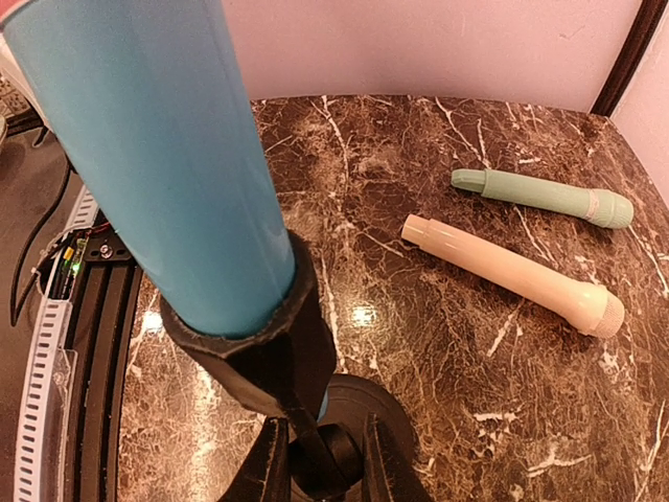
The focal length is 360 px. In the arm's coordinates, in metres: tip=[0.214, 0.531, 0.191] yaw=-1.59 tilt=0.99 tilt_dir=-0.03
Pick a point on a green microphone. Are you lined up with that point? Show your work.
Green microphone: at (600, 206)
Spot straight below the gripper: (322, 443)
Gap right in the picture ≈ 0.311 m
Gap up in the picture ≈ 0.206 m
Picture right, in the arm's axes = (cos(yaw), sin(yaw)) = (cos(-1.59), sin(-1.59)) = (-0.019, -1.000)
Picture up, in the arm's axes = (-sin(yaw), cos(yaw)) = (1.000, -0.019)
Move = gap right × picture right + gap up × picture up = 0.311 × (-0.019, -1.000) + 0.206 × (1.000, -0.019) = (0.200, -0.315) m
Target = tip + move = (0.214, 0.531) + (0.200, -0.315) = (0.414, 0.216) m
Length of the move = √(0.200² + (-0.315)²) = 0.373 m
Lined up (within 0.02 m)? 0.373 ≥ 0.02, so no
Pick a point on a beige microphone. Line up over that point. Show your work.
Beige microphone: at (591, 309)
Spot straight below the gripper: (322, 443)
Gap right in the picture ≈ 0.236 m
Gap up in the picture ≈ 0.086 m
Picture right, in the arm's axes = (cos(yaw), sin(yaw)) = (cos(-1.59), sin(-1.59)) = (-0.019, -1.000)
Picture up, in the arm's axes = (-sin(yaw), cos(yaw)) = (1.000, -0.019)
Move = gap right × picture right + gap up × picture up = 0.236 × (-0.019, -1.000) + 0.086 × (1.000, -0.019) = (0.082, -0.238) m
Target = tip + move = (0.214, 0.531) + (0.082, -0.238) = (0.296, 0.293) m
Length of the move = √(0.082² + (-0.238)²) = 0.252 m
Already lined up (within 0.02 m)? 0.252 ≥ 0.02, so no
